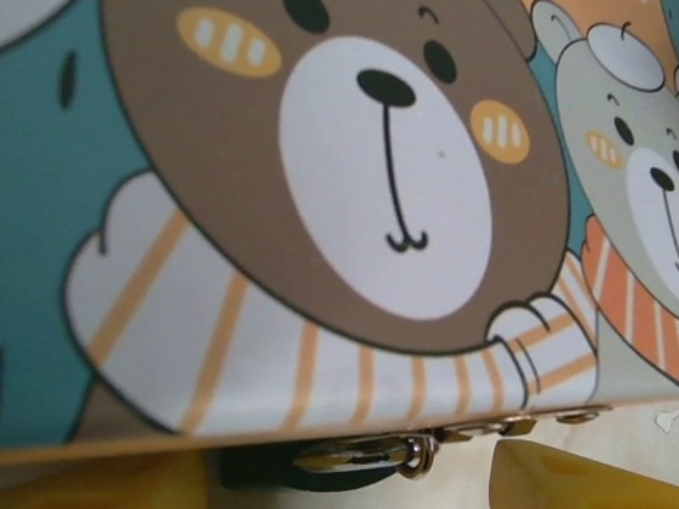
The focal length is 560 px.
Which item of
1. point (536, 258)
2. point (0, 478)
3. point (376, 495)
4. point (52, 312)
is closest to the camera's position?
point (52, 312)

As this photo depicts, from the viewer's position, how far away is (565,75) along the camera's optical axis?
72 millimetres

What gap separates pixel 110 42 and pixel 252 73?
11 mm

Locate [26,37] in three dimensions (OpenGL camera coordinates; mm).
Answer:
(-20, 14, -36)

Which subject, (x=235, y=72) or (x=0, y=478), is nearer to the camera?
(x=235, y=72)

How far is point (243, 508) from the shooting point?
0.10 meters

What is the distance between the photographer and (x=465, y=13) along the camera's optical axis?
2.51 inches

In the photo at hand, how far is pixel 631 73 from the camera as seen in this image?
0.276 feet

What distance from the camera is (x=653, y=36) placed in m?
0.09

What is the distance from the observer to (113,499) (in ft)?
0.23

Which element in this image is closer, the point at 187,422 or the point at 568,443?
the point at 187,422

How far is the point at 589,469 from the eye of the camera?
7.8 cm

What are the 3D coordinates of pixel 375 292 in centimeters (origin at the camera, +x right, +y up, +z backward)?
(0.3, -0.3, -4.4)

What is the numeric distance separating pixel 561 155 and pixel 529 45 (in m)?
0.01

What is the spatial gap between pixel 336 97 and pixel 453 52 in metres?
0.02

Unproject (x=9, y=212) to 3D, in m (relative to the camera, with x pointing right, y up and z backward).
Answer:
(-0.019, 0.002, -0.032)

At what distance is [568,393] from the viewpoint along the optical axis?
55 mm

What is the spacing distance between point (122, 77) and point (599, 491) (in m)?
0.07

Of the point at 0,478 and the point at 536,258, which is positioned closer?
the point at 536,258

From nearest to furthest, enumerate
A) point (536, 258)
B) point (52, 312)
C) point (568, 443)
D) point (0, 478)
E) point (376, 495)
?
point (52, 312) → point (536, 258) → point (0, 478) → point (376, 495) → point (568, 443)

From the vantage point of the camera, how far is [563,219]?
6.1 cm

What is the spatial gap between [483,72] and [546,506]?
2.09 inches
